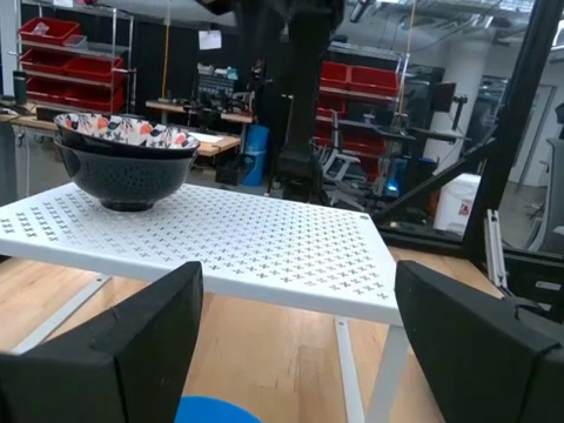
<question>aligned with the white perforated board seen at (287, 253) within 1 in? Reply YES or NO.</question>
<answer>NO.</answer>
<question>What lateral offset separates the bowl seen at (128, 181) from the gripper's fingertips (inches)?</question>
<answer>left 4.8</answer>
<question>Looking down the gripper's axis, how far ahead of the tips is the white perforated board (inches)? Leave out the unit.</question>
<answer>6.6</answer>
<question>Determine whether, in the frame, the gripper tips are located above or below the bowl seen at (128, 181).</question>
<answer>Below.</answer>
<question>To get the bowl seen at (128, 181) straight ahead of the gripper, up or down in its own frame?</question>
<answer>down</answer>
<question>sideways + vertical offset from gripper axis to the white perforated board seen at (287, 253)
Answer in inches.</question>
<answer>right 0.1; down 2.8</answer>
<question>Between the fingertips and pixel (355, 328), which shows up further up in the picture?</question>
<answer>The fingertips.</answer>
